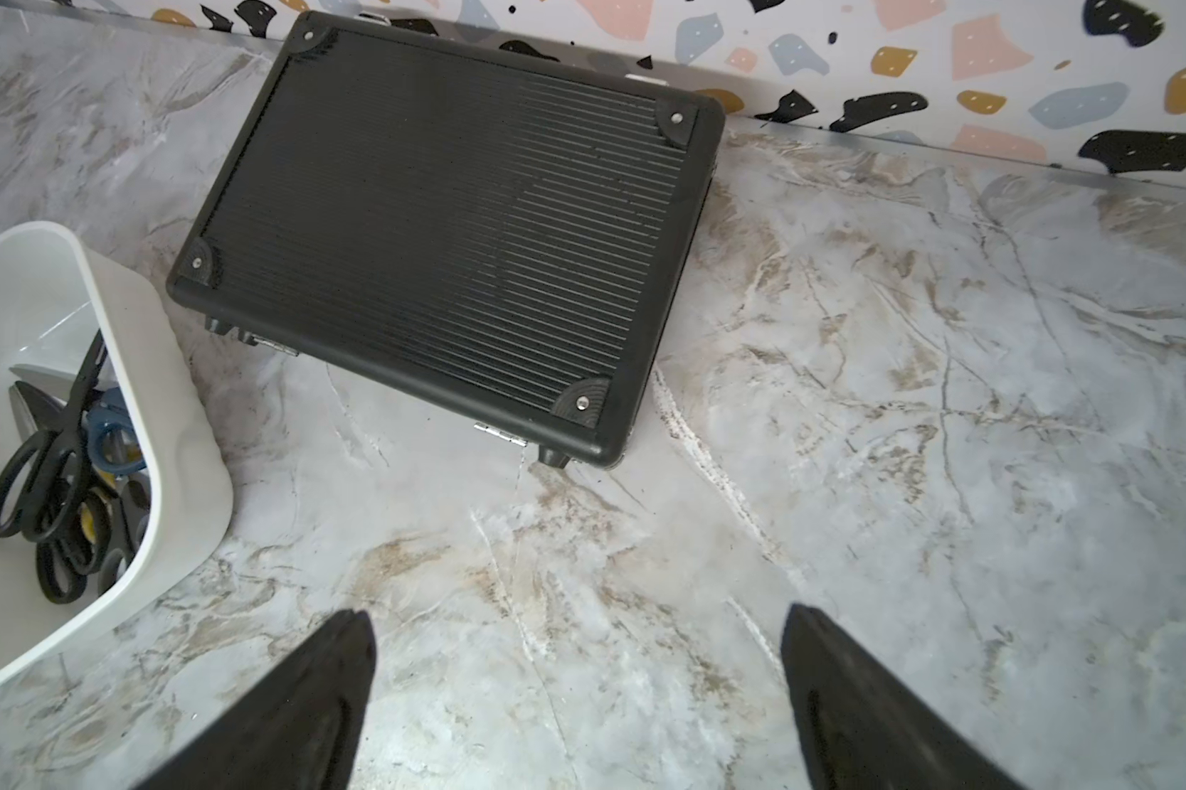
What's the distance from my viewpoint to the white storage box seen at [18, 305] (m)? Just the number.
0.345

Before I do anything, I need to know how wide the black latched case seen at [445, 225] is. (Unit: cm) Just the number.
20.1

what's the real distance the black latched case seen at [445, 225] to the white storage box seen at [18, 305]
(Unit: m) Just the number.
0.339

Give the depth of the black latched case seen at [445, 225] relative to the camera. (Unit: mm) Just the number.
274

